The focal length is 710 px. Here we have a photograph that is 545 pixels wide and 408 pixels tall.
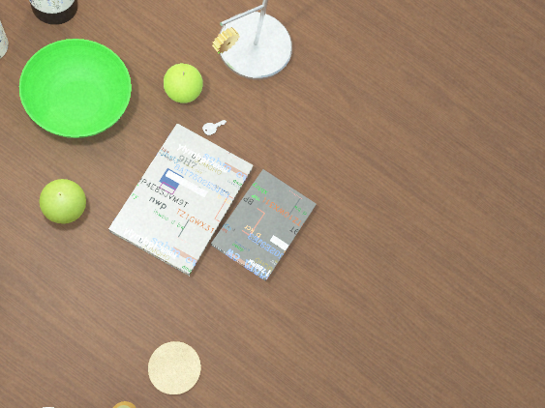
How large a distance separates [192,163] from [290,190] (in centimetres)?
19.1

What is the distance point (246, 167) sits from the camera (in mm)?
1340

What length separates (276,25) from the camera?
1.448 m

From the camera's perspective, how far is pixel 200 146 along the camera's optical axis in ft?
4.396

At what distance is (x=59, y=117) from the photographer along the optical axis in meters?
1.330

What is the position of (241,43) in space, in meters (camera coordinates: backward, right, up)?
(-1.424, -0.061, 0.320)

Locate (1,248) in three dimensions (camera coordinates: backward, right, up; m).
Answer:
(-1.247, -0.472, -0.078)

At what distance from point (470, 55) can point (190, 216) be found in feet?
2.281

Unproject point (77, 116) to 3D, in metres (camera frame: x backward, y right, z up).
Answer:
(-1.337, -0.363, 0.163)

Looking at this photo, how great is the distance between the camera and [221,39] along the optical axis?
50.34 inches

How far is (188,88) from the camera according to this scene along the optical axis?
1.326 meters

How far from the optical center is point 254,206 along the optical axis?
1.323 metres

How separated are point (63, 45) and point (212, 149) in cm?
33.4

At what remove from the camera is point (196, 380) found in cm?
122.2

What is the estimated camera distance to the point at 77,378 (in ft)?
3.933
